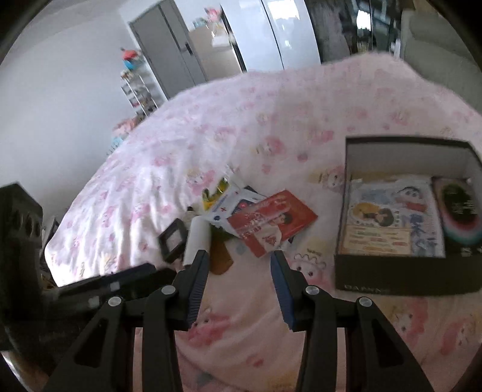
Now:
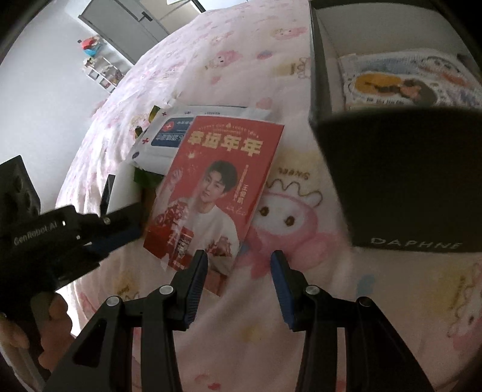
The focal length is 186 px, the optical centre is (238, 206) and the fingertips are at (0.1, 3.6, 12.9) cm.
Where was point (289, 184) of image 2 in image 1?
[311, 257]
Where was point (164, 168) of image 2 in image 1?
[240, 234]
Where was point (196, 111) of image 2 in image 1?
[260, 200]
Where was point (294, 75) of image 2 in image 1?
[320, 184]
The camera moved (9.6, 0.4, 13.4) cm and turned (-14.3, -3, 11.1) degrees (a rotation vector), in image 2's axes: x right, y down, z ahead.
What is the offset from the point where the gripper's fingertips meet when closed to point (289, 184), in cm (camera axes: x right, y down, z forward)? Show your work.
In image 1: (311, 257)
Lens distortion: too large to triangulate
Depth ≈ 13.0 cm
Right of the camera = (x - centre x) × depth / focal length = (289 - 238) × 13.0 / 186 = 3.6 cm
Down from the camera = (y - centre y) × depth / focal length = (184 - 206) × 13.0 / 186 = -1.5 cm
From the fingertips = (right, down, depth) - fingertips = (3.6, -1.5, 13.0) - (0.1, 3.6, 12.9) = (3.5, -5.1, 0.1) cm
Would closing now pinch that exact spot? no
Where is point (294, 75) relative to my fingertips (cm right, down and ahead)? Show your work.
In image 1: (320, 184)
Lens distortion: too large to triangulate
Depth ≈ 18.7 cm
Right of the camera ≈ 7.2 cm
Down from the camera ≈ -16.7 cm
From the fingertips = (right, down, depth) - fingertips = (7.2, -16.7, 18.7) - (0.1, 3.6, 12.9) = (7.1, -20.3, 5.8) cm
Would closing now pinch that exact spot? no
